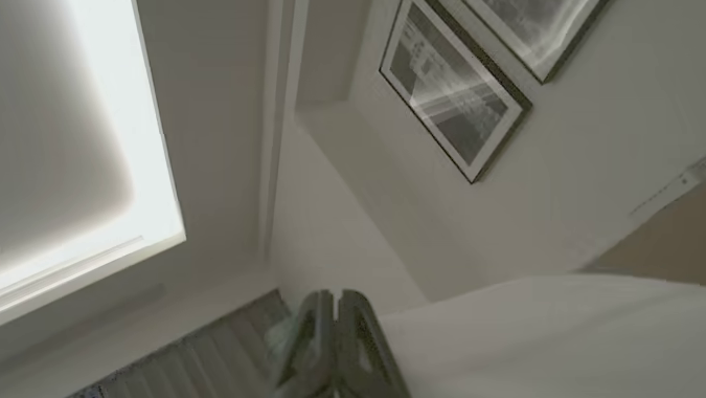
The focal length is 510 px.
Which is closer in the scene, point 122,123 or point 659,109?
point 659,109

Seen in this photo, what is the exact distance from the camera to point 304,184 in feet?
8.318

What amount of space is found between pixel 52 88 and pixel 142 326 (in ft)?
6.445

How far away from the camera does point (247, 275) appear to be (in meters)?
3.770

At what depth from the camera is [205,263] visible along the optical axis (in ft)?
11.237

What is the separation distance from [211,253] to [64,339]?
43.02 inches

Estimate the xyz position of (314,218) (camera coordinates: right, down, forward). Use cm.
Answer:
(-19.7, 10.0, 259.9)

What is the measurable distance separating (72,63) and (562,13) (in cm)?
168.2

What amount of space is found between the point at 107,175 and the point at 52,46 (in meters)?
0.792

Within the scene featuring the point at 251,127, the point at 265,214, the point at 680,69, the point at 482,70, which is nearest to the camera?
the point at 680,69

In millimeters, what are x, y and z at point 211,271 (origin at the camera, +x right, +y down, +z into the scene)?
(-995, 511, 3529)

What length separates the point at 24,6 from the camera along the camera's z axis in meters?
1.689

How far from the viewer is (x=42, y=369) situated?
10.299ft

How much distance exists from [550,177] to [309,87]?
3.558ft

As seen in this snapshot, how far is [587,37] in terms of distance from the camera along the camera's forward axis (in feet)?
4.437

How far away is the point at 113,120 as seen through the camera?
7.435ft

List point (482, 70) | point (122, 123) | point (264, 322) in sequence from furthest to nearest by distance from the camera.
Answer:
point (264, 322)
point (122, 123)
point (482, 70)

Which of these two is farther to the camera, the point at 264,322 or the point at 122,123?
the point at 264,322

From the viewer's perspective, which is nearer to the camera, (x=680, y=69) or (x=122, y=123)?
(x=680, y=69)

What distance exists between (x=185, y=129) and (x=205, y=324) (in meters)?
1.695

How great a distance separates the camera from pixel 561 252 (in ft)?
5.494

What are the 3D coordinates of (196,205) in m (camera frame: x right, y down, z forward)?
(-0.883, 0.039, 2.858)

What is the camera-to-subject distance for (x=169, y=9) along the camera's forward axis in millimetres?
1890
